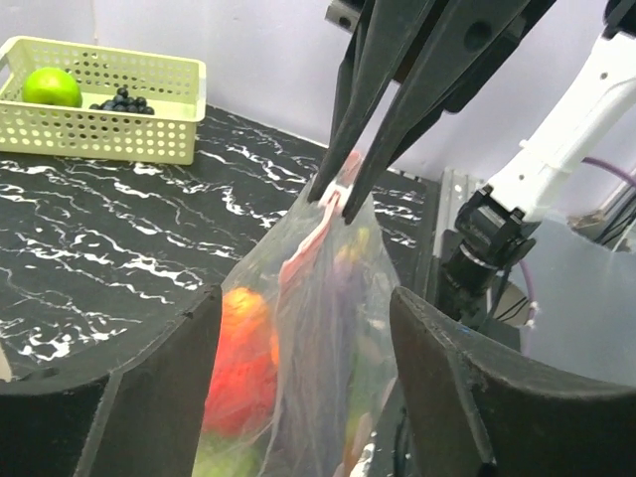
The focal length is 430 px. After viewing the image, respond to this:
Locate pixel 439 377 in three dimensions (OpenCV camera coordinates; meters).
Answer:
(0.027, 0.031, 0.095)

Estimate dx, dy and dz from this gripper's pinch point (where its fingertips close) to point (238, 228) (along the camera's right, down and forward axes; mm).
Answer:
(-104, -33, 437)

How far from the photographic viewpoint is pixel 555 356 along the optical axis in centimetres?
55.1

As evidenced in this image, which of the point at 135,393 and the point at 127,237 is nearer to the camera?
the point at 135,393

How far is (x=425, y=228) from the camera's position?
69.4cm

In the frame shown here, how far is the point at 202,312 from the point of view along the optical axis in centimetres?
12.5

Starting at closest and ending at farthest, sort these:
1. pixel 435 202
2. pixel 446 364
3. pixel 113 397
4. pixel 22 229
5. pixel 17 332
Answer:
pixel 113 397
pixel 446 364
pixel 17 332
pixel 22 229
pixel 435 202

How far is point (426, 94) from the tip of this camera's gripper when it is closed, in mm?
82

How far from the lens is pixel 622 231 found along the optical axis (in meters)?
0.768

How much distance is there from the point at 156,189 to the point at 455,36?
537 mm

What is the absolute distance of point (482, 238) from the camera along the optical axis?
1.699 ft

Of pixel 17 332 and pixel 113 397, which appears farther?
pixel 17 332

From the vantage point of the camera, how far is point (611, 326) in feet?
2.023

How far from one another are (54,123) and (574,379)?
0.662m

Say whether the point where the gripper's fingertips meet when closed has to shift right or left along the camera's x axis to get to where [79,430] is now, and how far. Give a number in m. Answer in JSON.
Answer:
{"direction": "left", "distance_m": 0.028}

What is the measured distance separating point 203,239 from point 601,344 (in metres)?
0.555

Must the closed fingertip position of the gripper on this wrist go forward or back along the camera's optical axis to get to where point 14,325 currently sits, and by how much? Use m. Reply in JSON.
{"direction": "forward", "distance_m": 0.264}

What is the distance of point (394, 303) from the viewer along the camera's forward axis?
148mm

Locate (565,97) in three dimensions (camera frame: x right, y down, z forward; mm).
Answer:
(253, -144, 441)

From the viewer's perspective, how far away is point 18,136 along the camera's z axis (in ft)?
1.876

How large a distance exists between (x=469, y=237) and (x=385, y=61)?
422 millimetres

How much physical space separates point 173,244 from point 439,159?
52.8cm

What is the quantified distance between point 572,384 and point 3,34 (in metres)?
0.885

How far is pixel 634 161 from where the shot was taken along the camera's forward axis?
713mm

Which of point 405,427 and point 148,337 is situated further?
point 405,427

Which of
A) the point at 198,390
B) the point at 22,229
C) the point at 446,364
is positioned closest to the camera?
the point at 446,364

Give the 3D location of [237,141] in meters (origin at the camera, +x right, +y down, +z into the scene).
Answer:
(-0.140, -0.167, 0.741)
